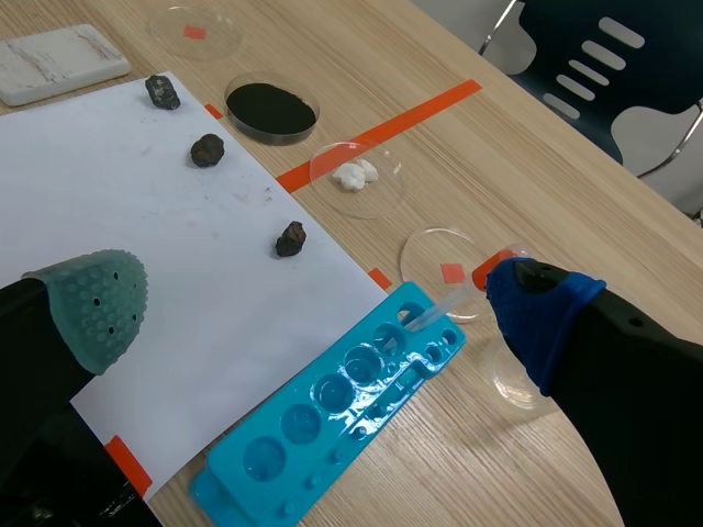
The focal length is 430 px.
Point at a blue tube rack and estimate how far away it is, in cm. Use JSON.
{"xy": [267, 472], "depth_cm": 19.9}
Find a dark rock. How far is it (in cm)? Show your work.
Location: (209, 148)
Opposite edges: (191, 150), (223, 150)
Size in the image = 223 − 191 = 32 px
Physical size ≈ 2.5 cm
Depth = focal length × physical size / size in the image = 430 × 2.5 / 32 = 33.6 cm
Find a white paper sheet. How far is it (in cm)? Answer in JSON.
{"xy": [99, 175], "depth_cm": 32.6}
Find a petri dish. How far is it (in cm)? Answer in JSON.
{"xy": [377, 200], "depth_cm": 39.6}
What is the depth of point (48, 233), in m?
0.291
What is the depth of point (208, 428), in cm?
25.7
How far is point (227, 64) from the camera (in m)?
0.436
